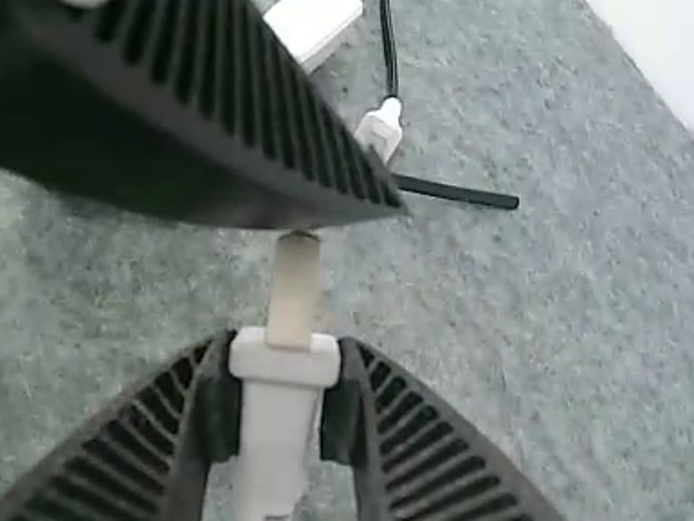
Say whether the white two-prong plug at (273, 460) is located less than 20 cm from the camera that shot this.
Answer: Yes.
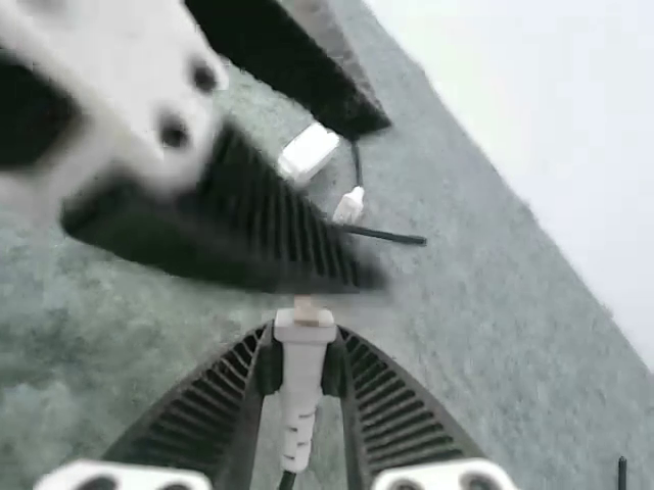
Say whether the white two-prong plug at (302, 351) is located less than 17 cm from the camera that shot this.
Answer: Yes.
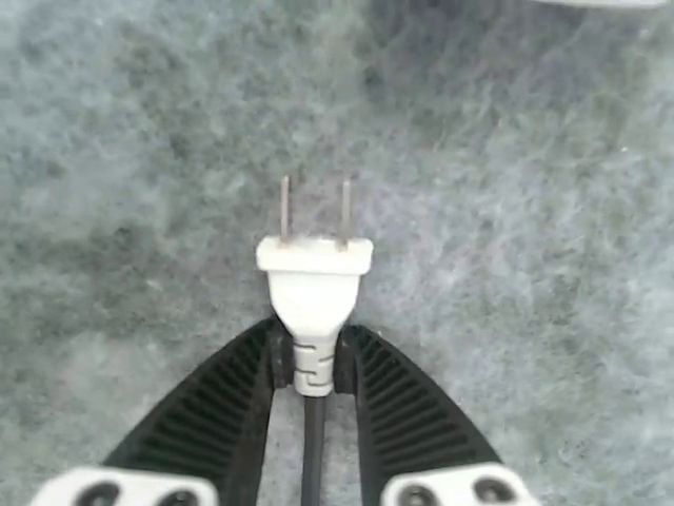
Say whether the held plug at (314, 276) is located less than 20 cm from the camera that shot this.
Answer: Yes.
